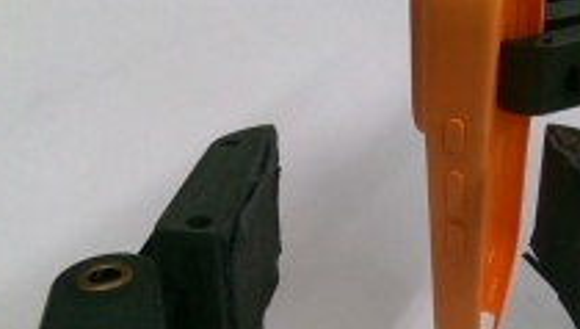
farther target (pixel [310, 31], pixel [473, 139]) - Pixel [310, 31]
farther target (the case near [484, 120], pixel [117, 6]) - Pixel [117, 6]
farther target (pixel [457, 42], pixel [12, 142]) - Pixel [12, 142]
